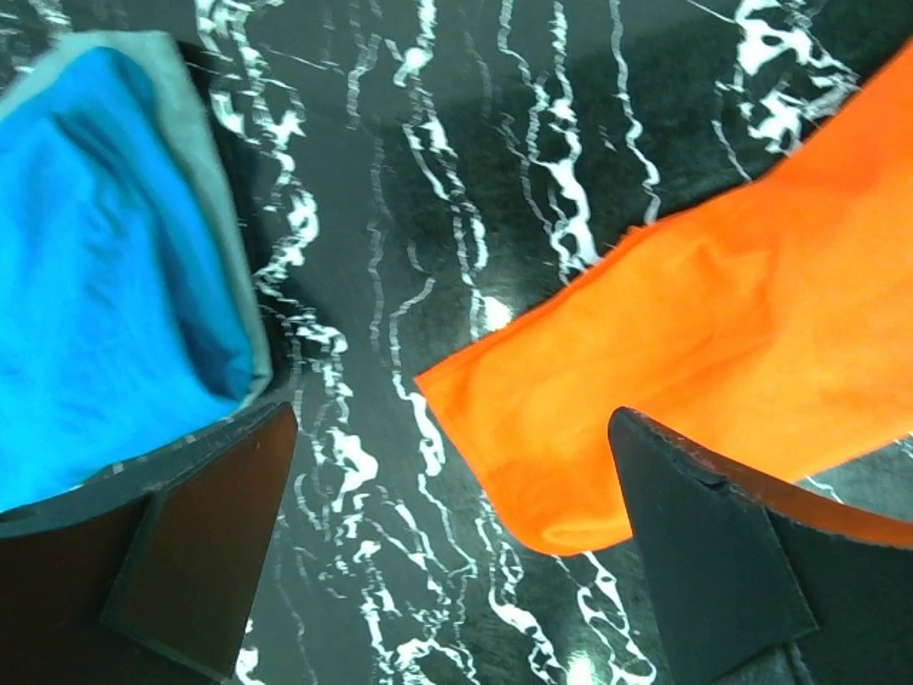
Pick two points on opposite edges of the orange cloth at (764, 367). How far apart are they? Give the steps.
Physical span ≈ 13.9 cm
Edge pixels: (664, 219), (831, 465)
Apparent span = sqrt((831 - 664)^2 + (465 - 219)^2) = 297 px
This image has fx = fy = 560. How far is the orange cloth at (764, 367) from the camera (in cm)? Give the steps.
Depth = focal length * physical span / apparent span = 560 * 13.9 / 297 = 26.2 cm
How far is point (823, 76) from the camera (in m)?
0.24
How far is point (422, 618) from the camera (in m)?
0.36
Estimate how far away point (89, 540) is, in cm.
6.8
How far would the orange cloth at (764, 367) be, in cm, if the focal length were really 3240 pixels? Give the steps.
Depth = focal length * physical span / apparent span = 3240 * 13.9 / 297 = 151.6 cm
